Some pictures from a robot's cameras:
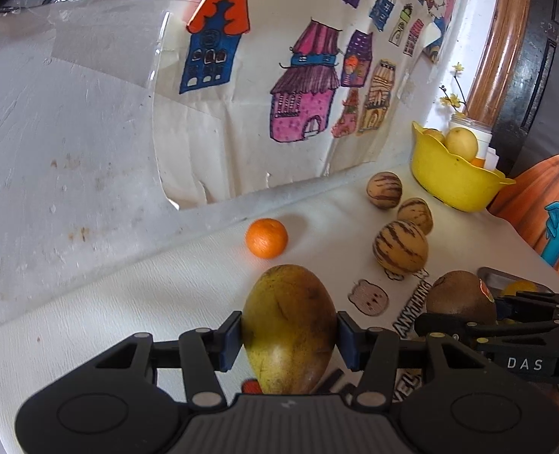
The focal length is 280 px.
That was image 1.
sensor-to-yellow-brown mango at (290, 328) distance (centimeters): 11.3
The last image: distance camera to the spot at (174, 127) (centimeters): 15.3
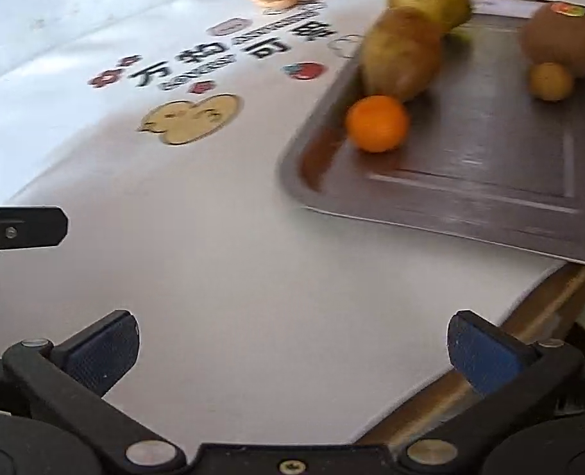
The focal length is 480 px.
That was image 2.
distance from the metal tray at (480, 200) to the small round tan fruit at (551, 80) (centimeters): 11.1
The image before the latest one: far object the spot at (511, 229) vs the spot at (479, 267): spot at (511, 229)
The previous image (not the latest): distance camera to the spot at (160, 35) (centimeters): 11.6
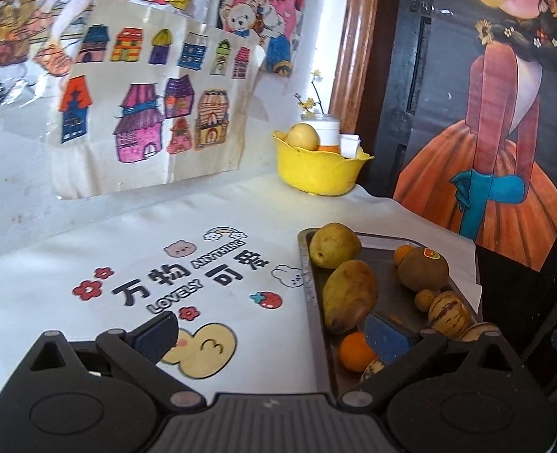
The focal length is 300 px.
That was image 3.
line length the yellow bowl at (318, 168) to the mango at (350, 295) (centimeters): 33.2
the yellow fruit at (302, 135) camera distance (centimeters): 50.3
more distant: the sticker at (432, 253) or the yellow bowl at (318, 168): yellow bowl
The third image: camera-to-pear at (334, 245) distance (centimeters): 32.1
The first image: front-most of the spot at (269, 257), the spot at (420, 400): spot at (420, 400)
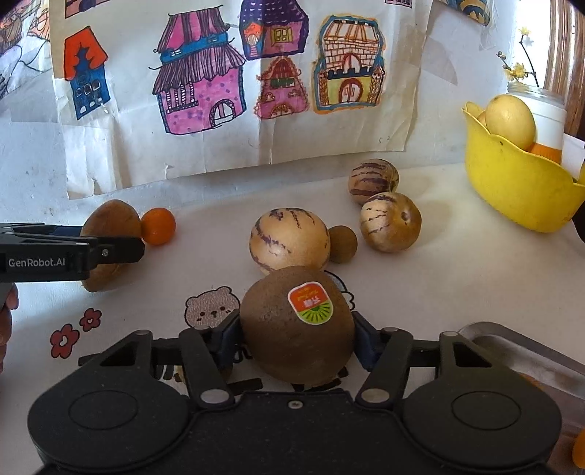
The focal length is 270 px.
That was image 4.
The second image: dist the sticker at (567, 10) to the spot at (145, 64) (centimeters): 34.1
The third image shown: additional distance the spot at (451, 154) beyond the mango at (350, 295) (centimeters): 49.1
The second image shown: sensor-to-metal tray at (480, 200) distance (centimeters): 22.7
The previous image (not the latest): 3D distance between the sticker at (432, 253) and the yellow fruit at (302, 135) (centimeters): 30.4
